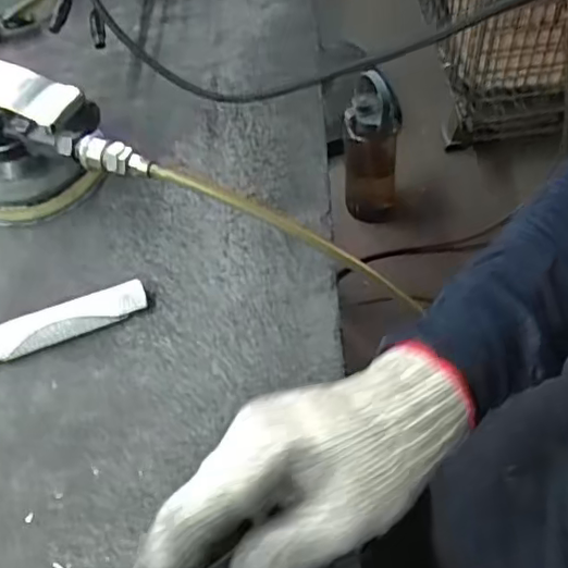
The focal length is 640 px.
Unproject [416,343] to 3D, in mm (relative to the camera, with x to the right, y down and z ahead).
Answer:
(69, 31, 325)

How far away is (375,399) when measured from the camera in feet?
0.962

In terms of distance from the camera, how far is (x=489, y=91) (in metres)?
1.408

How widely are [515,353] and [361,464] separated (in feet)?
0.352

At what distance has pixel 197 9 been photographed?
641 mm

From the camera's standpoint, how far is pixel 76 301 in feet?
1.445

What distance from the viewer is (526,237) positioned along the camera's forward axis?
1.197 feet

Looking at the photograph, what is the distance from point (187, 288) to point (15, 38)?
352 millimetres

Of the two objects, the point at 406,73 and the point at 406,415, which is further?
the point at 406,73

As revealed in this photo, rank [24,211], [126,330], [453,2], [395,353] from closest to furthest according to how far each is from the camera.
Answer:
[395,353] → [126,330] → [24,211] → [453,2]

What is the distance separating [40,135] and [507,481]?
0.393 meters

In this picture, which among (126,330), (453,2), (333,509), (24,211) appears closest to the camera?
(333,509)

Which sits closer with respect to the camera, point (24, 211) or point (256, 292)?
point (256, 292)

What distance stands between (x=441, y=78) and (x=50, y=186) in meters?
1.268

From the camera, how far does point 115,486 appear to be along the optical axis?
37.3 centimetres

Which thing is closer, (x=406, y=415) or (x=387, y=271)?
(x=406, y=415)

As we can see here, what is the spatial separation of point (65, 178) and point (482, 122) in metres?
1.179

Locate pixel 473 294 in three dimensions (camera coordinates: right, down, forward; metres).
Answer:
(0.104, 0.006, 0.343)

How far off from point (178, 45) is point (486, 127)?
104.0 cm

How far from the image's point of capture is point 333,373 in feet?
1.318

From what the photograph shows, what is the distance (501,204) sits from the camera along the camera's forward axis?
156.0 centimetres

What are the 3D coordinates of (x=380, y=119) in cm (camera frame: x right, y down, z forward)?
(19.3, -32.6, 128.1)

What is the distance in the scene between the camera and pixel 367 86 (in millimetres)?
1312
